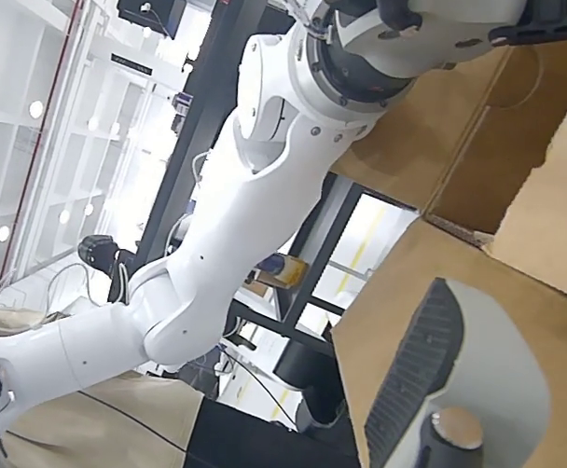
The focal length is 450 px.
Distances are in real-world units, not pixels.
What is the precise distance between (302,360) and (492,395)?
1518 mm

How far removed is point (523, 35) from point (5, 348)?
0.545m

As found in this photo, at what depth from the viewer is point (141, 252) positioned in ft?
2.837

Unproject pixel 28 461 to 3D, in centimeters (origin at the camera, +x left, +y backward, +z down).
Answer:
(48.3, -76.9, 43.8)

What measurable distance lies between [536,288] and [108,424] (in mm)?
832

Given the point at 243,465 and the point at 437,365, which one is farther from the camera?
the point at 243,465

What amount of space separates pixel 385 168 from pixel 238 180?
0.124 m

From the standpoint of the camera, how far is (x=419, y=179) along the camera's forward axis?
397 mm

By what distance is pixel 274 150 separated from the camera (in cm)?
36.5

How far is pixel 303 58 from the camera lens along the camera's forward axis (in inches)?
11.10

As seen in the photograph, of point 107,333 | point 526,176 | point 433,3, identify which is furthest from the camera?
point 107,333

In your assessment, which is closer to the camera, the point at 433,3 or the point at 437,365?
the point at 437,365

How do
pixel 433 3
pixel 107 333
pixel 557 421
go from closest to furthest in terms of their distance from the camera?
pixel 557 421, pixel 433 3, pixel 107 333

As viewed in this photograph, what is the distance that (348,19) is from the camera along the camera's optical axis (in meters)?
0.218

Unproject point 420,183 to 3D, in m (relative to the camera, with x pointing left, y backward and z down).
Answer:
(-0.112, -0.397, -0.038)

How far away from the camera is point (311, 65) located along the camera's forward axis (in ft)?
0.920

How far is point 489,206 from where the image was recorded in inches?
15.61

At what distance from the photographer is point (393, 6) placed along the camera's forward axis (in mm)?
187

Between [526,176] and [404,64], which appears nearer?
[404,64]

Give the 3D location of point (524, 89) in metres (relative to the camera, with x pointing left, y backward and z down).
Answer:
(-0.186, -0.378, -0.109)

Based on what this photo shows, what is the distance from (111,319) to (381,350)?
13.03 inches

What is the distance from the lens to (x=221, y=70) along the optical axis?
0.867m
